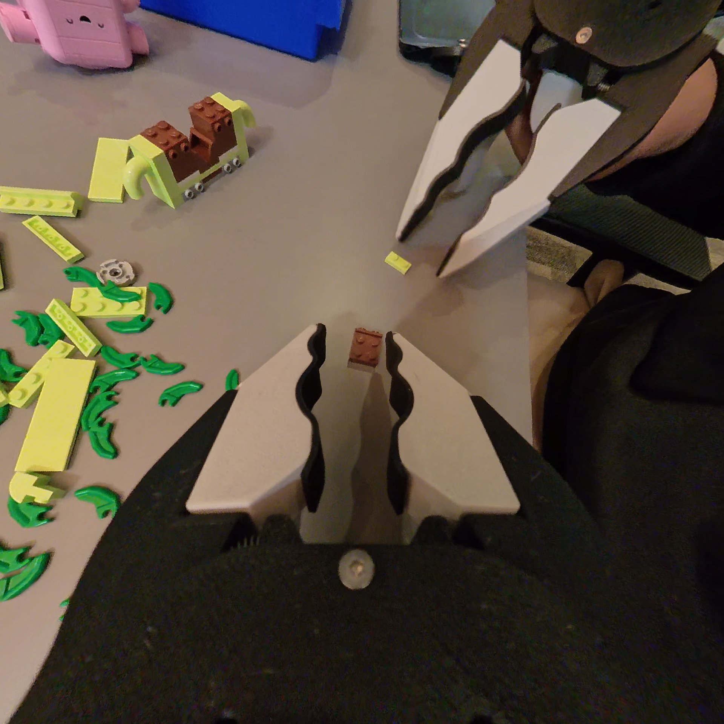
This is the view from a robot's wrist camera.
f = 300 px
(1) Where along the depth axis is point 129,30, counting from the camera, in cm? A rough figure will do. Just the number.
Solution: 20
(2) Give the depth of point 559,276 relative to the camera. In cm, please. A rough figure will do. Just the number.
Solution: 116
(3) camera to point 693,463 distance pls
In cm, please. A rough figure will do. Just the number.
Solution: 14
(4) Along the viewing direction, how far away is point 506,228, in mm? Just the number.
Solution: 162
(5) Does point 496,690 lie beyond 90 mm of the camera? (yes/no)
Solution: no
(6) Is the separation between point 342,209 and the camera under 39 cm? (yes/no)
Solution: yes
